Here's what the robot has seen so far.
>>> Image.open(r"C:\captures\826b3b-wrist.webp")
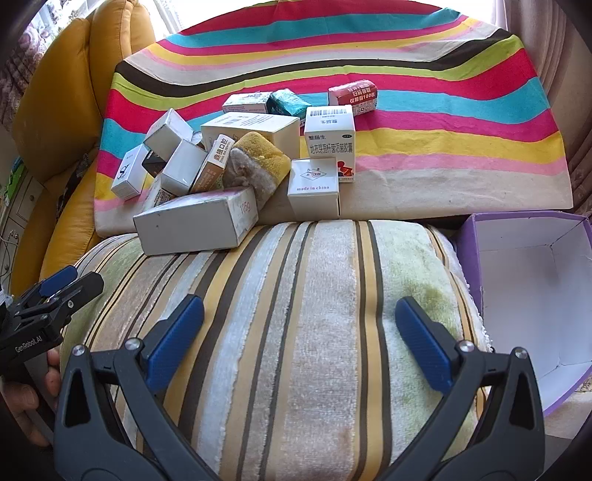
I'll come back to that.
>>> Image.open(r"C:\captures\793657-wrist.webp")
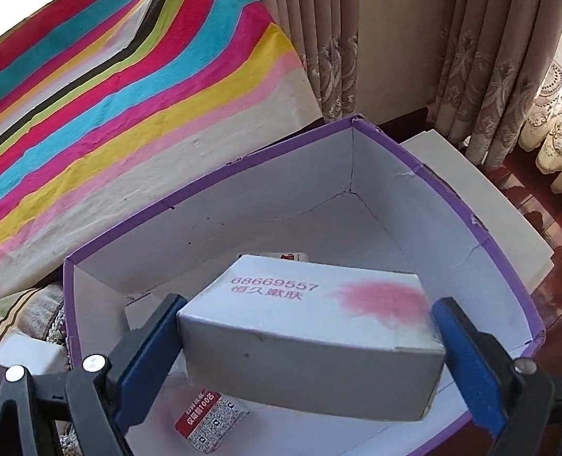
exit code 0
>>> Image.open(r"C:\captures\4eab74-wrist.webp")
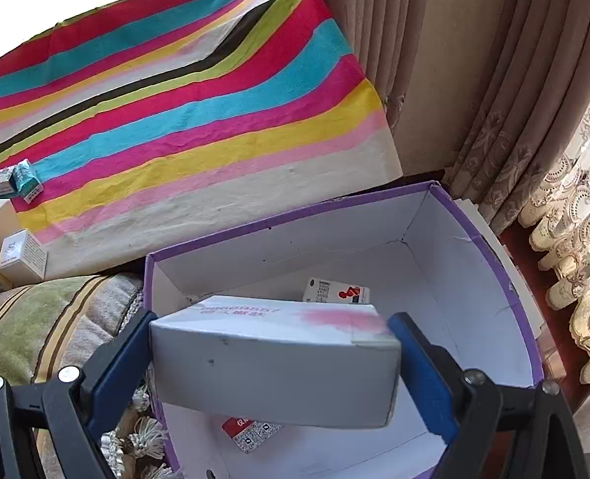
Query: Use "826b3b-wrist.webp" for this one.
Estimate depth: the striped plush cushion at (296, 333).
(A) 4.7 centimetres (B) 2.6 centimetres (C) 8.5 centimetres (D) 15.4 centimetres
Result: C
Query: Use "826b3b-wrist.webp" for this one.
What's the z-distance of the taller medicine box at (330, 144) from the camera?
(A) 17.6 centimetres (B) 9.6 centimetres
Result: A
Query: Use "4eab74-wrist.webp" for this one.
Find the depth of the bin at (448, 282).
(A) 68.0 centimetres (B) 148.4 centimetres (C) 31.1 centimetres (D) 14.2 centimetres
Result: C
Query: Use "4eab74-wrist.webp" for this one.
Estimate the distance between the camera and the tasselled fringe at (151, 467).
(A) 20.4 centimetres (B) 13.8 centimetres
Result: B
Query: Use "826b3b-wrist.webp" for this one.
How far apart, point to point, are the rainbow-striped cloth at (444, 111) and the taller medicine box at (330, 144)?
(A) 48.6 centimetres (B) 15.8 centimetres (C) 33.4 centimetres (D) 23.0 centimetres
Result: D
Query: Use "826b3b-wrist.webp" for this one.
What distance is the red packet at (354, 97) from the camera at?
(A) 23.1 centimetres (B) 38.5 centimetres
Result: A
